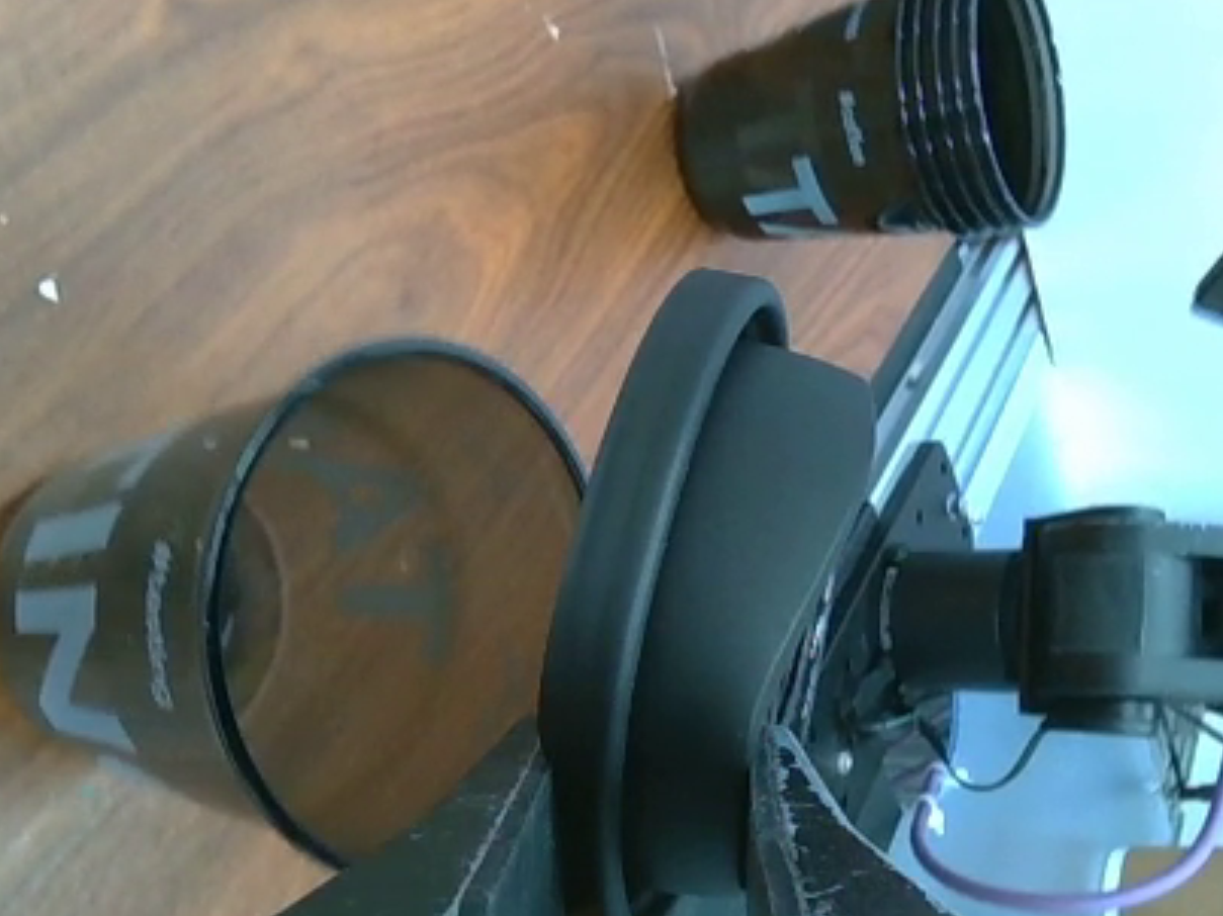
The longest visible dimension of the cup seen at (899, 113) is 13.5 centimetres.
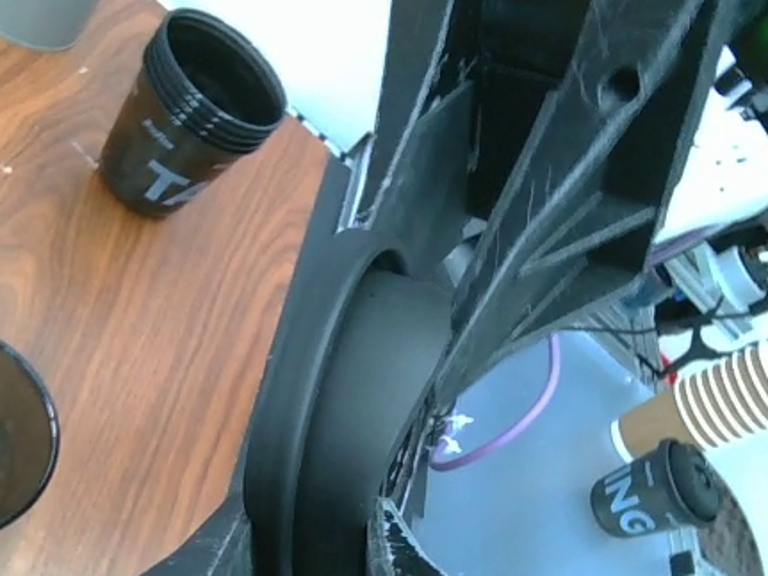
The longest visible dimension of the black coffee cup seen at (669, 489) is 12.0 centimetres.
